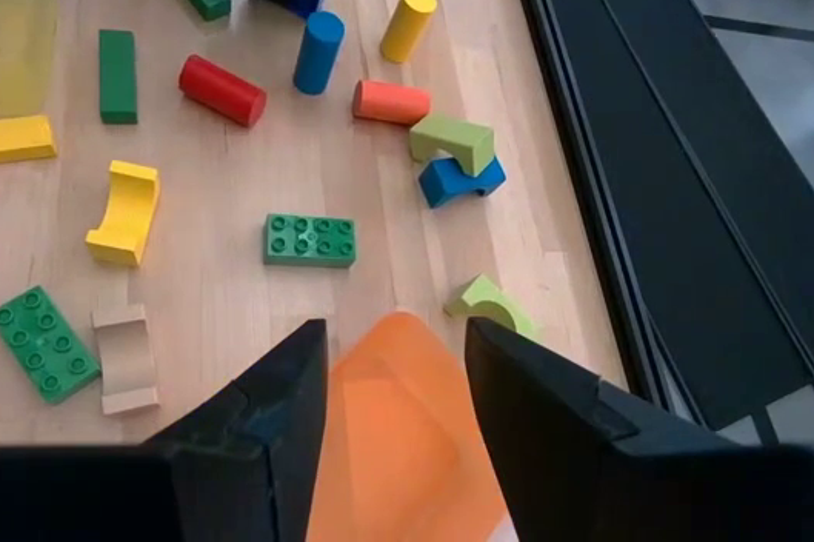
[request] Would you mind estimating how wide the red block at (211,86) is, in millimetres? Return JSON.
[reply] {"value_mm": 29}
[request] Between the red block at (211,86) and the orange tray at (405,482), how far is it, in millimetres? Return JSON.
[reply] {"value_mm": 315}
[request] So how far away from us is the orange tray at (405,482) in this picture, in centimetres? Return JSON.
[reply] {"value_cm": 33.6}
